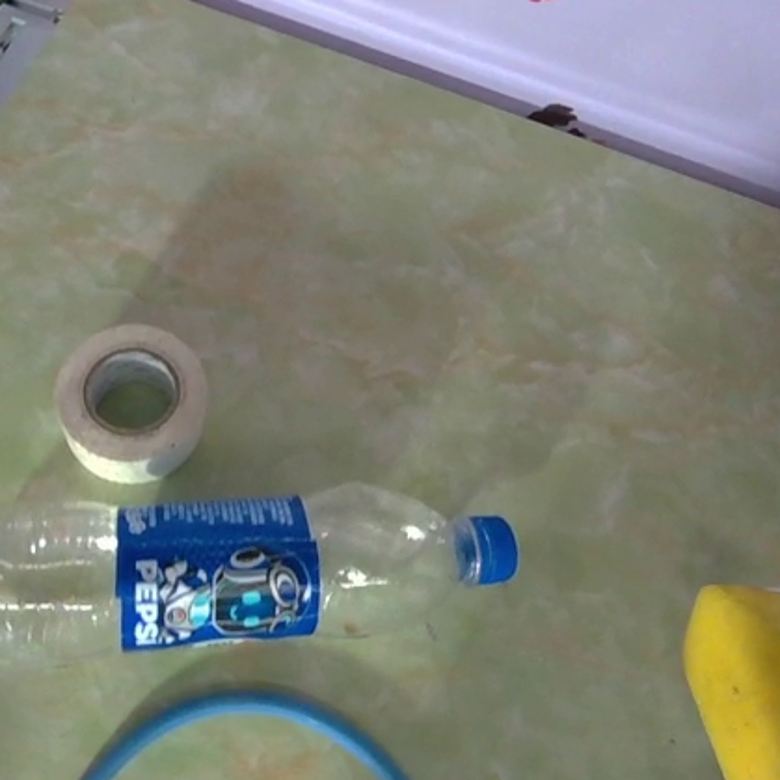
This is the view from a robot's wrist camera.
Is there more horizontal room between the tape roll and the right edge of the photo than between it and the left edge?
yes

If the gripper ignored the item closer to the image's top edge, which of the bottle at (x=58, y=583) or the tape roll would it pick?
the bottle

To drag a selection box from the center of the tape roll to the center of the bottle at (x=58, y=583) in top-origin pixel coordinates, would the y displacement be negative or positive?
positive

